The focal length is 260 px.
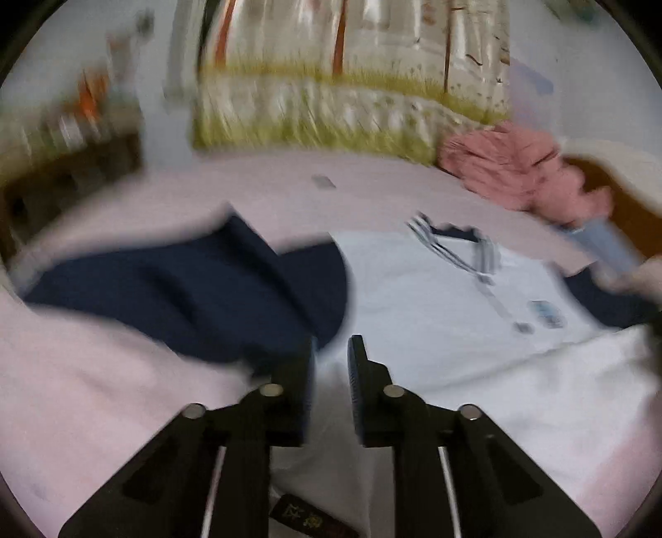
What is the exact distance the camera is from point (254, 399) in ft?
0.232

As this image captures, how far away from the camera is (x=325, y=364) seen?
0.196 metres

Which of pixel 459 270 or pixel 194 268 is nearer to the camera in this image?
pixel 194 268

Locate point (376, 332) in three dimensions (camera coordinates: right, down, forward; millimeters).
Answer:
(44, 53, 232)

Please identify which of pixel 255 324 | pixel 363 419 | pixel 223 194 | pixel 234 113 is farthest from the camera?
pixel 234 113

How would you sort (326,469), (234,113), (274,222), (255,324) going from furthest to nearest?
(234,113) > (274,222) > (255,324) > (326,469)

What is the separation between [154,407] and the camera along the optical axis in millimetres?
137

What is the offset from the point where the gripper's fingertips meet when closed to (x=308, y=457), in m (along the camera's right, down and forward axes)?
(-0.014, 0.082, 0.002)

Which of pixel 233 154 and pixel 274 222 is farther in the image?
pixel 233 154

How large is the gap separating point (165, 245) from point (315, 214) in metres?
0.260

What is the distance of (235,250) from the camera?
272 millimetres

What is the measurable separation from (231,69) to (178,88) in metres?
0.417

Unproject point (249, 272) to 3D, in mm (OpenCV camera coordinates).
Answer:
(-88, -4, 266)

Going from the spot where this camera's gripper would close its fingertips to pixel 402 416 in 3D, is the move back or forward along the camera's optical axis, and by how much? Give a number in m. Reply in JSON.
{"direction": "back", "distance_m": 0.065}

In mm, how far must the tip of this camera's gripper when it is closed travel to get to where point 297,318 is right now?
103

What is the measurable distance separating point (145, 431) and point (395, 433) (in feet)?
0.570

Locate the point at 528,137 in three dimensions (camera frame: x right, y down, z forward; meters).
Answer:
(0.845, -0.592, 0.712)

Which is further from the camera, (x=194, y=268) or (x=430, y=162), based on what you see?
(x=430, y=162)

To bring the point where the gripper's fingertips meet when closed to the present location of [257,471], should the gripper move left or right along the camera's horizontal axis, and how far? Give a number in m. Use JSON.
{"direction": "left", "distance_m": 0.017}

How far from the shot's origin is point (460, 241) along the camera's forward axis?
1.390 feet

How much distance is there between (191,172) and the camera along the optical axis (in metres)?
0.657

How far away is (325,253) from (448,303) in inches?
6.63

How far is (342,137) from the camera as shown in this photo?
1042mm

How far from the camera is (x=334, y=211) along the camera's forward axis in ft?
1.525

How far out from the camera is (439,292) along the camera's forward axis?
0.295 meters

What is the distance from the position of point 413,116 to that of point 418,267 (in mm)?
943

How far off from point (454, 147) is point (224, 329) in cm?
114.4
